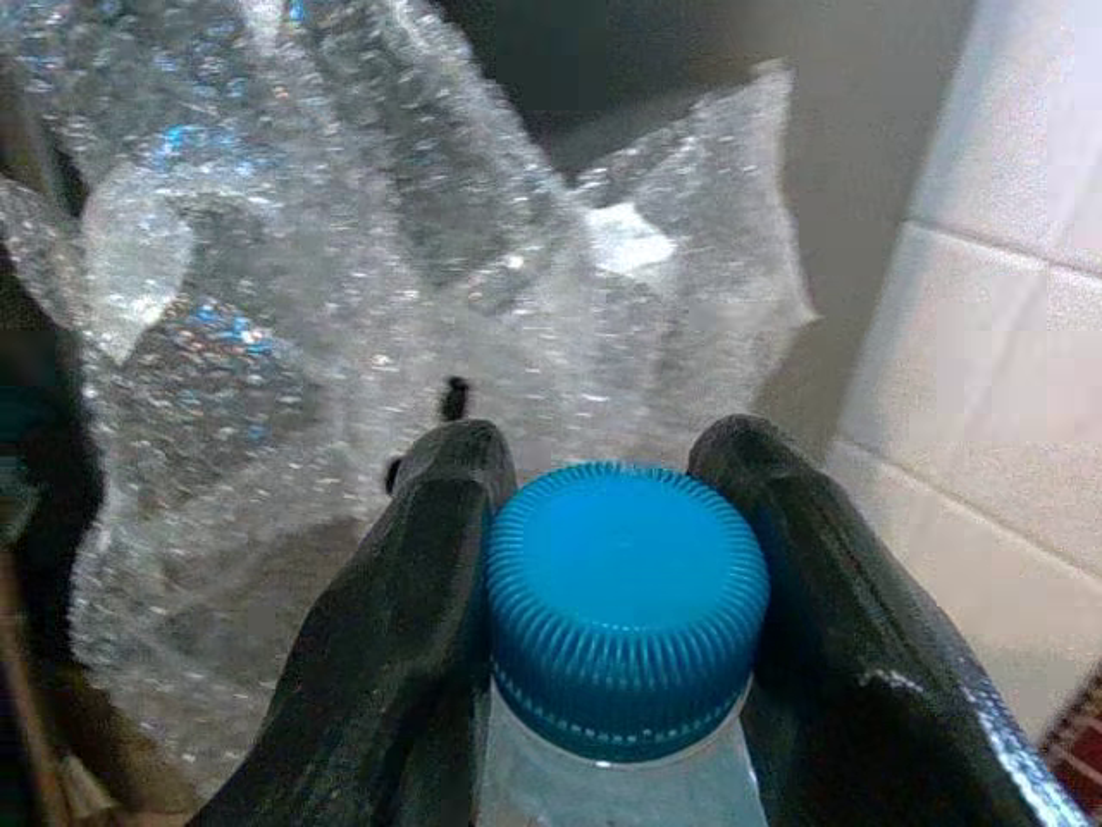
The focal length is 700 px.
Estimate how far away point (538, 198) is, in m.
0.240
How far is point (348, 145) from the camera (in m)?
0.199
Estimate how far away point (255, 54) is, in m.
0.194
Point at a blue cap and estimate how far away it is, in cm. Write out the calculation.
Pixel: (629, 581)
Endpoints: (627, 466), (627, 760)
Size in the image = 760 - 466 = 294 px
Physical size: about 3.1 cm
Depth = focal length * physical size / size in the image = 700 * 3.1 / 294 = 7.4 cm
